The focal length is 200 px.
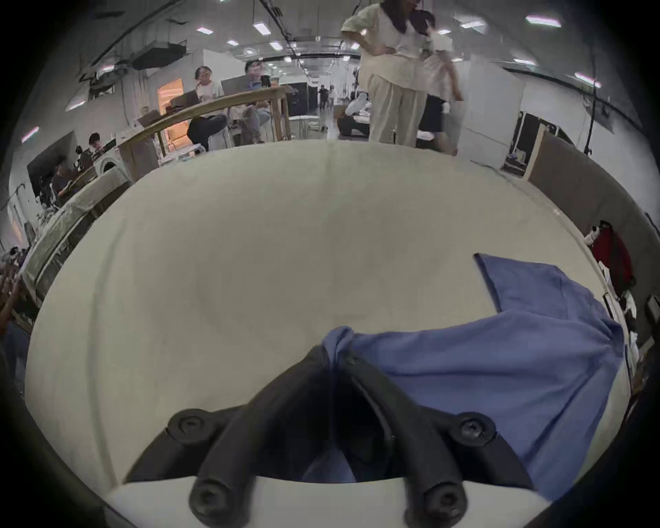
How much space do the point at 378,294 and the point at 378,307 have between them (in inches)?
0.57

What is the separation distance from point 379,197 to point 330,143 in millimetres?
399

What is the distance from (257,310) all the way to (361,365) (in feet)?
0.36

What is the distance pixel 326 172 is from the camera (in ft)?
1.23

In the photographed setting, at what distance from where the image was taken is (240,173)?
0.39 metres

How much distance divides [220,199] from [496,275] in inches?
17.49

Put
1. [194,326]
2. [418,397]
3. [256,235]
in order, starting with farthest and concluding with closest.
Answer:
[256,235] → [194,326] → [418,397]

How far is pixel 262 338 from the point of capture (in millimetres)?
145

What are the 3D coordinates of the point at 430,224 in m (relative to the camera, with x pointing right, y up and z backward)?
(0.145, 0.058, -0.259)

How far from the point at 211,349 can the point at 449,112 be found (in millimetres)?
3664

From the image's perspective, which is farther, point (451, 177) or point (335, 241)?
point (451, 177)

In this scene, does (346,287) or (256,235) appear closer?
(346,287)

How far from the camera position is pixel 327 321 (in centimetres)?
15.7

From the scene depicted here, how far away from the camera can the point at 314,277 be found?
18.9cm

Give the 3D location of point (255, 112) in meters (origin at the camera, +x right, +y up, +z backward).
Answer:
(-0.786, 1.585, -1.534)

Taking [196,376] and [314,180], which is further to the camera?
[314,180]

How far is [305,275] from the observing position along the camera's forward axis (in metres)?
0.19

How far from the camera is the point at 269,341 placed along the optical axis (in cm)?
14.3

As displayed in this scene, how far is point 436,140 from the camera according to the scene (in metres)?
1.98

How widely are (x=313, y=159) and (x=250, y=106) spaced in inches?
73.43

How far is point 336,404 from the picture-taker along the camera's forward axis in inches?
3.21

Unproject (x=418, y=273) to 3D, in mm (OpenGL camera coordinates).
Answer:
(93, -10, -195)

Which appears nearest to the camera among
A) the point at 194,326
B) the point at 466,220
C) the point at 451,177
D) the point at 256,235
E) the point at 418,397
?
the point at 418,397
